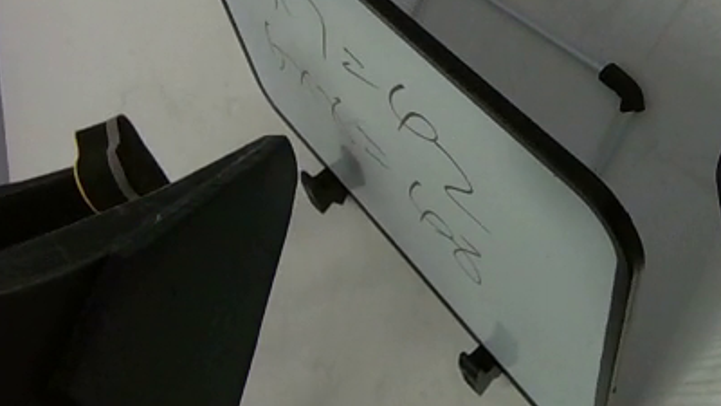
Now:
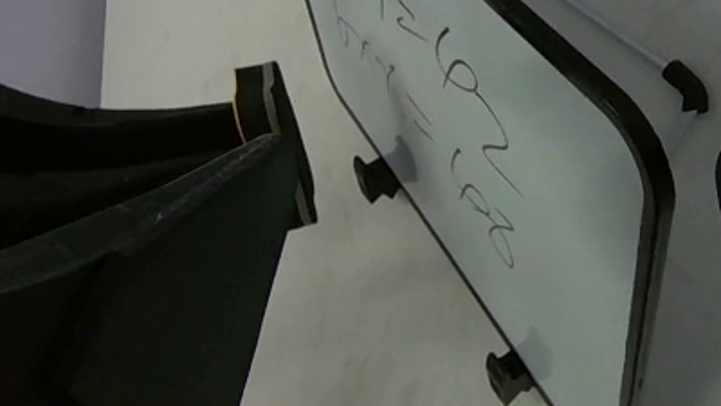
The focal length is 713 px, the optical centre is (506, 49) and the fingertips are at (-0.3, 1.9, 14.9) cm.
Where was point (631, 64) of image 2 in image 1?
[569, 68]
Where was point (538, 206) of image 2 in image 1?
[507, 243]
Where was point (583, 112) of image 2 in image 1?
[552, 186]
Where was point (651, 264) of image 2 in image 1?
[625, 307]
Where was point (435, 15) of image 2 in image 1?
[387, 71]
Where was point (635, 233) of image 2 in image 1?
[609, 284]
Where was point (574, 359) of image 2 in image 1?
[547, 362]
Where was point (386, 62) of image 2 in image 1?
[330, 94]
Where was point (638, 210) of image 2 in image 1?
[611, 269]
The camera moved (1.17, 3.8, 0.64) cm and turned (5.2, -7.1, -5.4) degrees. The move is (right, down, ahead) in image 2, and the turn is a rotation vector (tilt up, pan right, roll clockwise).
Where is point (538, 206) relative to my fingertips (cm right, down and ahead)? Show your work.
In image 1: (507, 243)
Lens distortion: small
With the camera's turn undone = (507, 243) rotated by (-5.2, 7.1, 5.4) degrees = (575, 319)
Parallax in y = 319 - 206 = 113 px
Pixels from centre = 319 - 49 = 270 px
Depth = (focal length * move down - pixels from centre * move ahead) / parallax = (713 * 3.8 - 270 * 0.64) / 113 = (2709.4 - 172.8) / 113 = 2536.6 / 113 = 22.4 cm
Right of the camera = (x - centre x) * depth / focal length = (538 - 506) * 22.4 / 713 = 1.0 cm
Down from the camera = (y - centre y) * depth / focal length = (206 - 49) * 22.4 / 713 = 4.9 cm
Offset = (right, down, depth) - fingertips = (1.0, 4.9, 22.4) - (-0.3, 1.9, 14.9) = (1.3, 3.0, 7.5) cm
Between the fingers? no
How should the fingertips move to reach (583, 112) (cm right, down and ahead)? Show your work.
In image 1: (552, 186)
Lens distortion: small
With the camera's turn undone = (552, 186) rotated by (-5.2, 7.1, 5.4) degrees = (627, 265)
Parallax in y = 265 - 112 = 153 px
Pixels from centre = 265 - 49 = 216 px
Depth = (focal length * move down - pixels from centre * move ahead) / parallax = (713 * 3.8 - 216 * 0.64) / 153 = (2709.4 - 138.24) / 153 = 2571.16 / 153 = 16.8 cm
Right of the camera = (x - centre x) * depth / focal length = (583 - 506) * 16.8 / 713 = 1.8 cm
Down from the camera = (y - centre y) * depth / focal length = (112 - 49) * 16.8 / 713 = 1.5 cm
Offset = (right, down, depth) - fingertips = (1.8, 1.5, 16.8) - (-0.3, 1.9, 14.9) = (2.1, -0.4, 1.9) cm
Between the fingers? no
